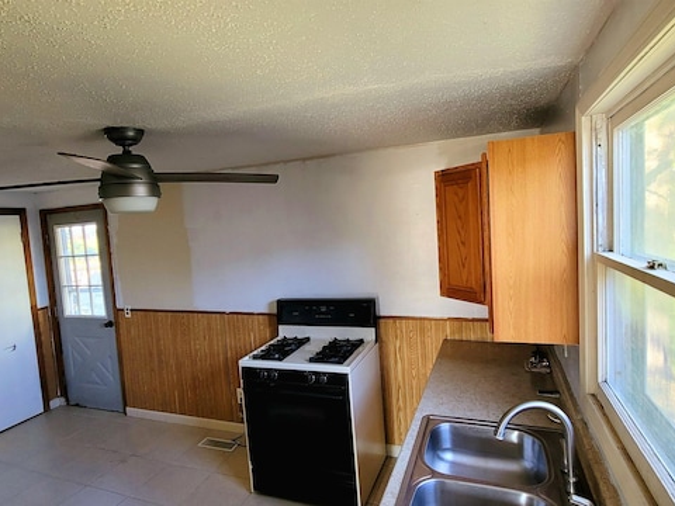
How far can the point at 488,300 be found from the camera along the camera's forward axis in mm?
1765

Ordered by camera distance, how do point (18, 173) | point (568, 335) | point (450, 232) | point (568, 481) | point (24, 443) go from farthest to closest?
1. point (24, 443)
2. point (18, 173)
3. point (450, 232)
4. point (568, 335)
5. point (568, 481)

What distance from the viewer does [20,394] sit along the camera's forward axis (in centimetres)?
415

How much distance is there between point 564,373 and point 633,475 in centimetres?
106

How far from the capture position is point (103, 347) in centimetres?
429

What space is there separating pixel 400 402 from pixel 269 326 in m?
1.22

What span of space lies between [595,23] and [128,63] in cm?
132

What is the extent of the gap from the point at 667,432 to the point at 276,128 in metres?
1.90

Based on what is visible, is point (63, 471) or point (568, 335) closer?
point (568, 335)

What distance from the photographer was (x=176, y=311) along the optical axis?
3895 millimetres

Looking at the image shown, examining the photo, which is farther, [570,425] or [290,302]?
[290,302]

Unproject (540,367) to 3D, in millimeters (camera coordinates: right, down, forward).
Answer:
(1122, 634, 2338)

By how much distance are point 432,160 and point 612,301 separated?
1787 millimetres

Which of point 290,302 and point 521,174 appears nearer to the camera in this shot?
point 521,174

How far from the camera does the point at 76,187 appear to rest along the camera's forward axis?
4.10 m

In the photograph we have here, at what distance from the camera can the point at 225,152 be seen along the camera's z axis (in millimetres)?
2758

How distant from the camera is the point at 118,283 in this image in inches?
162

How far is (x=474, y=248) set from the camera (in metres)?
2.00

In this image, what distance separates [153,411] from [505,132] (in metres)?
3.93

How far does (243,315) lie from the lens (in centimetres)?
363

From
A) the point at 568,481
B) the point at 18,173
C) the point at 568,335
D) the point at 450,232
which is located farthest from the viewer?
the point at 18,173

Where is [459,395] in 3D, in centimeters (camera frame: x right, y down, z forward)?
(60, 70, 207)

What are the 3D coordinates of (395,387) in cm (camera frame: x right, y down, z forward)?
(44, 102, 318)
